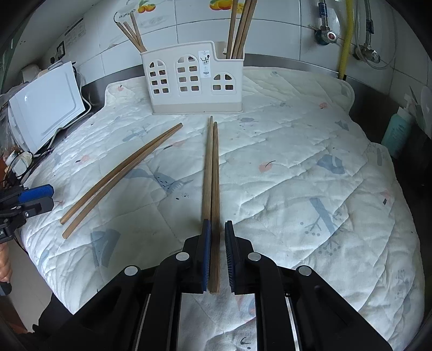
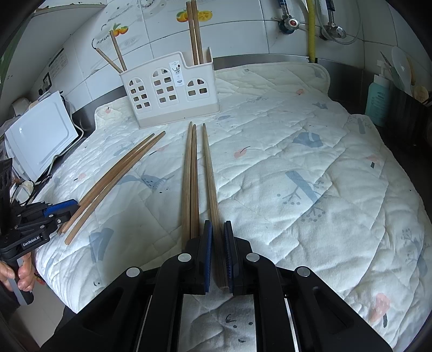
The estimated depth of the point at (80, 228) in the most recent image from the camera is 15.2 centimetres.
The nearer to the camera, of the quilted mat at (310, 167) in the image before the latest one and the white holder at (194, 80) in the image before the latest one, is the quilted mat.
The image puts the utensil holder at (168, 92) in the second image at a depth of 28.2 centimetres.
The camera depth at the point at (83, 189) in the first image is 17.6 centimetres.
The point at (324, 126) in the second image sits 21.3 centimetres from the camera.
